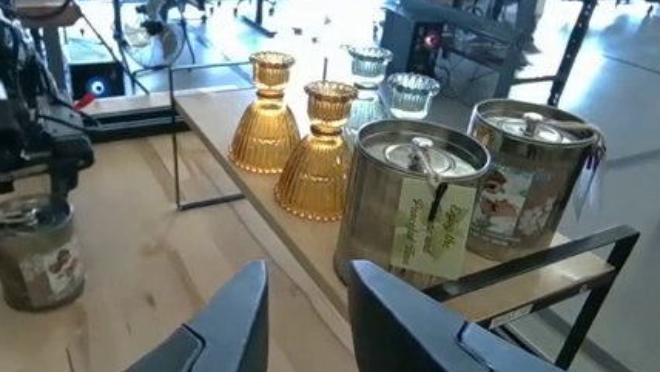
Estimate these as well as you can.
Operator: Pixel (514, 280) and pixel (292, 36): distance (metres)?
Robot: about 4.330 m
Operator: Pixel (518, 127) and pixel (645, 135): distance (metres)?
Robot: about 3.616 m
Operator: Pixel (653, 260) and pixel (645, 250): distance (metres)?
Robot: about 0.070 m
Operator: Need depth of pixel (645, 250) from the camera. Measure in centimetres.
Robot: about 228.2 cm
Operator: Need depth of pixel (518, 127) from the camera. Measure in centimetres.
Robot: about 34.2 cm
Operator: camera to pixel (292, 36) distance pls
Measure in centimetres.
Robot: about 440.2 cm
